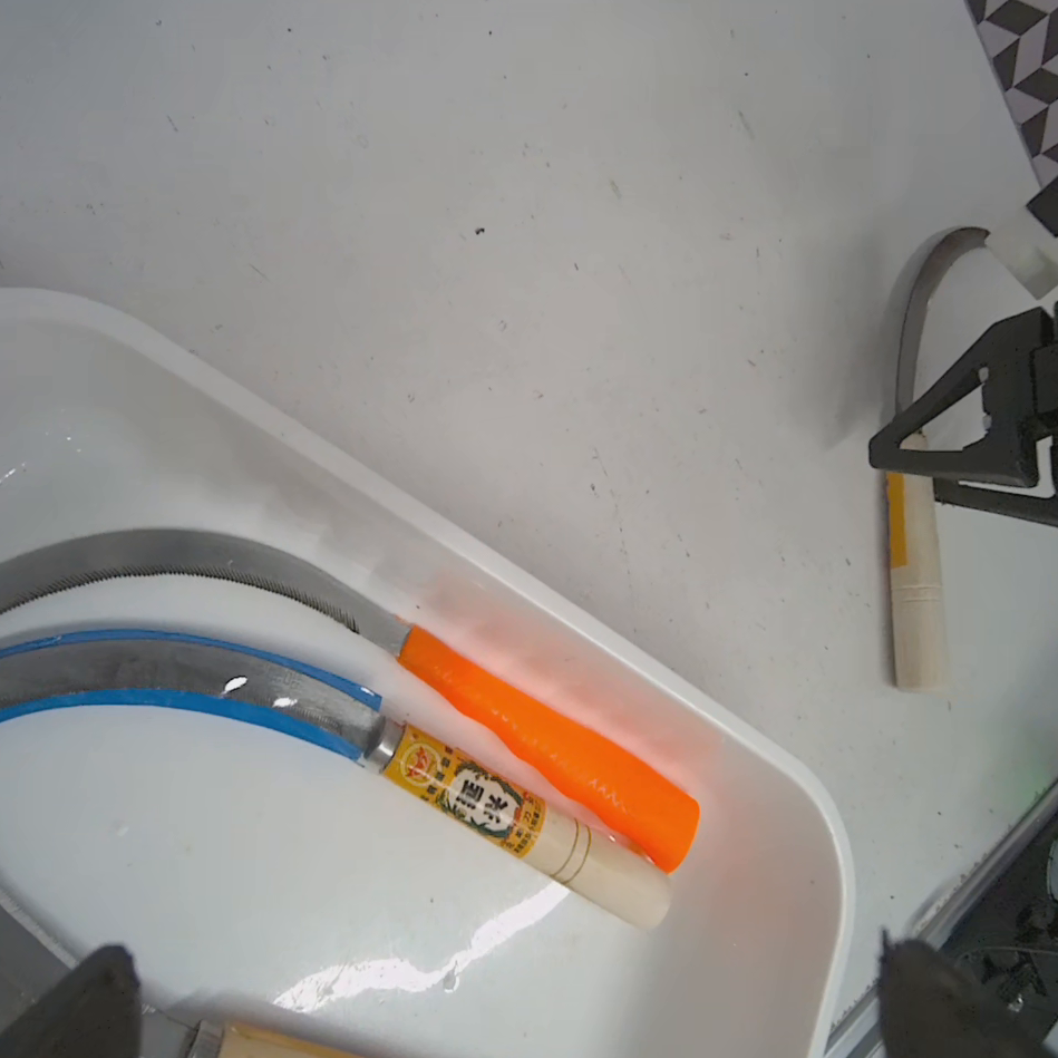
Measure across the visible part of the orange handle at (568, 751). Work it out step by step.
True span ≈ 14.2 cm
Edge pixels: (409, 632), (691, 844)
Span in the image = √((691 − 409)² + (844 − 632)²) = 353 px
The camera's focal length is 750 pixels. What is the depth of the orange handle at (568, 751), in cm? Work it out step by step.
Distance = focal length × true span / span in the image = 750 × 14.2 / 353 = 30.2 cm
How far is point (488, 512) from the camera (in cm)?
32.0
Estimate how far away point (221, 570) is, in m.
0.27
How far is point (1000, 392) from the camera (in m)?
0.31
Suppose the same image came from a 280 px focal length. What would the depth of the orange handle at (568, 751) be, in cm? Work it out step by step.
Distance = focal length × true span / span in the image = 280 × 14.2 / 353 = 11.3 cm
